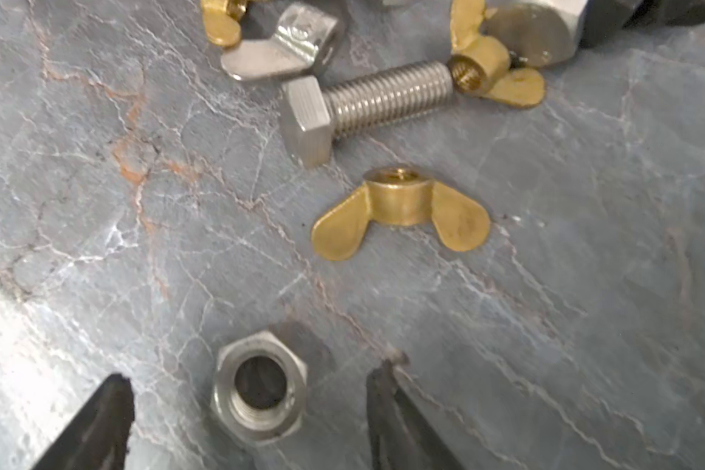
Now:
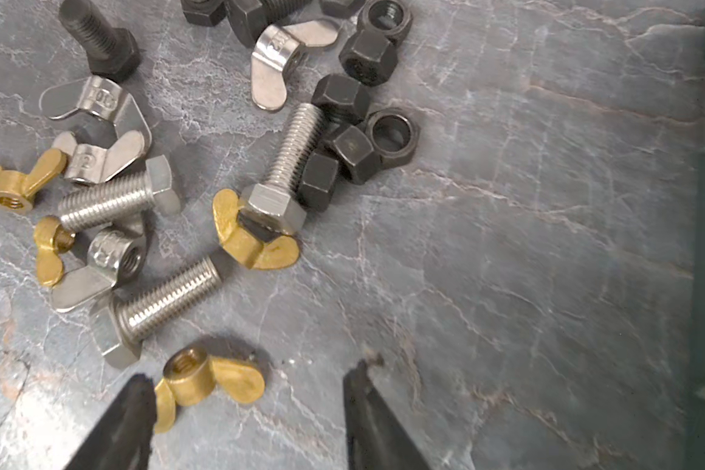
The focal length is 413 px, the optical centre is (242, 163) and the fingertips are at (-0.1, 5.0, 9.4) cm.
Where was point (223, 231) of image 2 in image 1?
[461, 39]
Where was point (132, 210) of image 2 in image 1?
out of view
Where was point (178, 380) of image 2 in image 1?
[393, 185]
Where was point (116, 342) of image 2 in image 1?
[323, 120]
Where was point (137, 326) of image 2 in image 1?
[339, 117]
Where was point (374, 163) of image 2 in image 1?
out of view
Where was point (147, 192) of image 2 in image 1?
out of view
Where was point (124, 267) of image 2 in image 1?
[322, 52]
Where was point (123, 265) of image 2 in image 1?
[322, 47]
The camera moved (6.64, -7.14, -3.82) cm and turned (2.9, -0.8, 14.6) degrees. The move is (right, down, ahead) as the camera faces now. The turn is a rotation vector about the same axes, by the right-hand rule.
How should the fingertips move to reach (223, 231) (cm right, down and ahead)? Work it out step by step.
Same point in image 1: (461, 39)
Lens distortion: small
With the camera's turn undone = (461, 39) rotated by (-2.9, 0.8, -14.6) degrees = (429, 9)
Disparity in y = 9 - 231 = -222 px
Pixels from centre = 9 - 163 = -154 px
Depth = (focal length * move down - pixels from centre * move ahead) / disparity = (413 * (-7.14) - (-154) * (-3.82)) / (-222) = (-2948.82 - 588.28) / (-222) = -3537.1 / (-222) = 15.9 cm
Right of the camera = (x - centre x) * depth / focal length = (223 - 242) * 15.9 / 413 = -0.7 cm
Down from the camera = (y - centre y) * depth / focal length = (231 - 163) * 15.9 / 413 = 2.6 cm
Offset = (right, down, depth) - fingertips = (-0.7, 2.6, 15.9) - (-0.1, 5.0, 9.4) = (-0.6, -2.4, 6.5) cm
Would the fingertips close on that exact spot? no
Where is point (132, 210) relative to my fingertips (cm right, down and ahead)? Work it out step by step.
Same point in image 1: out of view, so can't triangulate
Estimated depth ~ 17.3 cm
Right of the camera = (x - centre x) * depth / focal length = (132 - 242) * 17.3 / 413 = -4.6 cm
Down from the camera = (y - centre y) * depth / focal length = (210 - 163) * 17.3 / 413 = 2.0 cm
Offset = (right, down, depth) - fingertips = (-4.6, 2.0, 17.3) - (-0.1, 5.0, 9.4) = (-4.5, -3.0, 7.9) cm
Would the fingertips close on that exact spot? no
